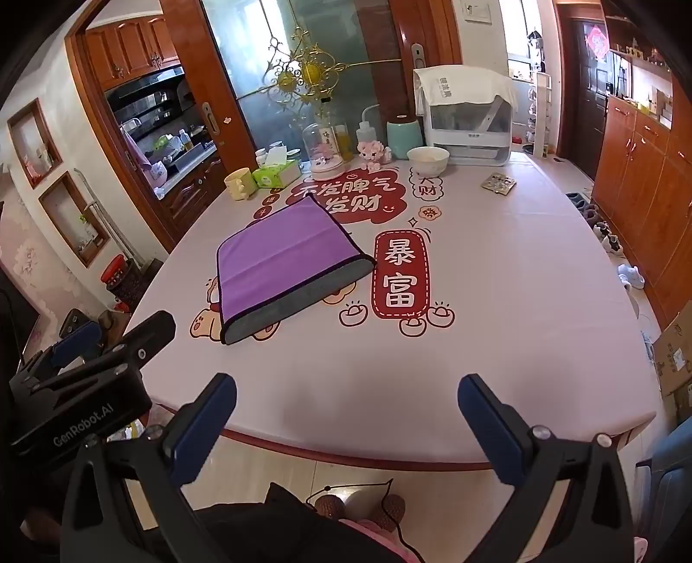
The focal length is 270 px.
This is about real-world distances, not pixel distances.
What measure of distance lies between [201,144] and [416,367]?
2187mm

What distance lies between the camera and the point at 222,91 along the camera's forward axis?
2.239ft

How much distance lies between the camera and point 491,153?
60.6 centimetres

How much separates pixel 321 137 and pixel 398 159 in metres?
0.25

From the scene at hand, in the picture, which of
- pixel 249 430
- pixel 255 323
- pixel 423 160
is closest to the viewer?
pixel 249 430

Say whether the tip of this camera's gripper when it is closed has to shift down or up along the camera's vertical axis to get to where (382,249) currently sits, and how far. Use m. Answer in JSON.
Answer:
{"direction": "up", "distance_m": 0.128}

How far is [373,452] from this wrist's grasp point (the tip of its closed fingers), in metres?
0.22

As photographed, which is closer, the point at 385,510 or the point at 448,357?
the point at 448,357

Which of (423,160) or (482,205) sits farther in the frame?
(423,160)

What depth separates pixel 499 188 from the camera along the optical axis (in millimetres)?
549

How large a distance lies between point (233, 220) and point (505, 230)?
713 millimetres

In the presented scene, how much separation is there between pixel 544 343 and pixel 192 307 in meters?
0.66

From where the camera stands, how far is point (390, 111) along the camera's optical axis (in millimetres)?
728

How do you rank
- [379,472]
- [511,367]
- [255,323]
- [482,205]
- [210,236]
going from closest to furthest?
1. [511,367]
2. [255,323]
3. [482,205]
4. [210,236]
5. [379,472]

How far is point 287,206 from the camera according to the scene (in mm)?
667

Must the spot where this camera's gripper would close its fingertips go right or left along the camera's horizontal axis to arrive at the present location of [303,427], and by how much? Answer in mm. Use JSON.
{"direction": "left", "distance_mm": 58}

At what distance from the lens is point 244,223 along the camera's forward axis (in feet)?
2.23

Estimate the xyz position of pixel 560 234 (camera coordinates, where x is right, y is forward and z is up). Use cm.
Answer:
(45.8, 41.9, 13.4)

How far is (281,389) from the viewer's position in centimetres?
35.5

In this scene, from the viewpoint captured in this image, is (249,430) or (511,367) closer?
(511,367)

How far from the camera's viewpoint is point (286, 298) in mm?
429

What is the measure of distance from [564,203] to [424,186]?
388 millimetres

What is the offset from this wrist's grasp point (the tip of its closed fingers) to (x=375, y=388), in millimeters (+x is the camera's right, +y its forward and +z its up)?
(36, 202, -82)

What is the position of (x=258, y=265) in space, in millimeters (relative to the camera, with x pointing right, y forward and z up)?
(-187, 535, 68)

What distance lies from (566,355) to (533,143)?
10.883ft

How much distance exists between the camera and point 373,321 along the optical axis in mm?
395

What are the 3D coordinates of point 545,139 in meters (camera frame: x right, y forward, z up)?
(2.354, 2.050, 1.876)
